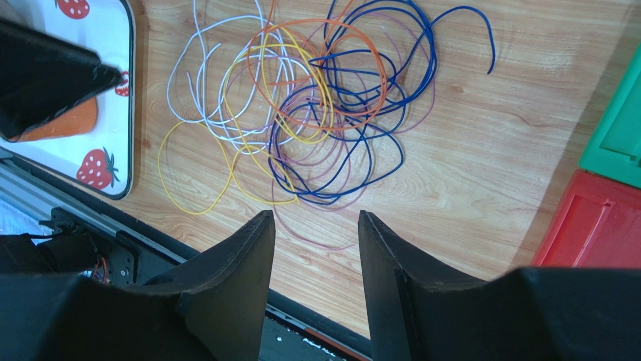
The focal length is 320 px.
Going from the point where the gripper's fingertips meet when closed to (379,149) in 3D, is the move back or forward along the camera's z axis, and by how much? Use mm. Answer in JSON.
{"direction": "forward", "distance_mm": 145}

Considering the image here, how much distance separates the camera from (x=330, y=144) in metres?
0.314

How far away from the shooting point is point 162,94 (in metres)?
0.393

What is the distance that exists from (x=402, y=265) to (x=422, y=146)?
21.5 cm

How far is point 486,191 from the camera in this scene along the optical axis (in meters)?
0.264

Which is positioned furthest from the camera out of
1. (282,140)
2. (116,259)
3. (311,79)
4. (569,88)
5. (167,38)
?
(116,259)

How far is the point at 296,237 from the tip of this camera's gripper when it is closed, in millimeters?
209

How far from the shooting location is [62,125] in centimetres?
40.9

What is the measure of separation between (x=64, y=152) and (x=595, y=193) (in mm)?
640

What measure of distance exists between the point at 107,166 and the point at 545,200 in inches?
20.49

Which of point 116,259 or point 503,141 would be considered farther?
point 116,259

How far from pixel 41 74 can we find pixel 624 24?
384 mm

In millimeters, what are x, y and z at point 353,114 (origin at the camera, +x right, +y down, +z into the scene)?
(33, -56, 280)

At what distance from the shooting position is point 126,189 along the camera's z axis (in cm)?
43.2

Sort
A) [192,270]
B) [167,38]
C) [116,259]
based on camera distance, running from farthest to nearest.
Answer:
[116,259]
[167,38]
[192,270]

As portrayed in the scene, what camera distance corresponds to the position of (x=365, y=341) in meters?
0.347

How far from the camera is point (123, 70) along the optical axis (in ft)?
1.333

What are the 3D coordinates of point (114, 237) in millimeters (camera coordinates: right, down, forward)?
(-305, 89, 485)

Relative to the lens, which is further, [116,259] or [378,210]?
[116,259]

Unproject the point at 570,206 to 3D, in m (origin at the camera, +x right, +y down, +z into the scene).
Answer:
(0.171, 0.018, 0.214)

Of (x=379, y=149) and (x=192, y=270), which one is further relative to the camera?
(x=379, y=149)

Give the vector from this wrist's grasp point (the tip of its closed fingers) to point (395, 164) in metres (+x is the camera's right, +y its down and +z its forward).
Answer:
(0.072, -0.031, 0.142)

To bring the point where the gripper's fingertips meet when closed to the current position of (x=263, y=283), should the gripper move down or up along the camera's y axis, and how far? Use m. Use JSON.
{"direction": "down", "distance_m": 0.021}

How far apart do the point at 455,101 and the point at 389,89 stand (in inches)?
2.16

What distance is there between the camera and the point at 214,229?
401mm

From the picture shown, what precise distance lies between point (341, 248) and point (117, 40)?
1.222ft

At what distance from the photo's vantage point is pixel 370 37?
278mm
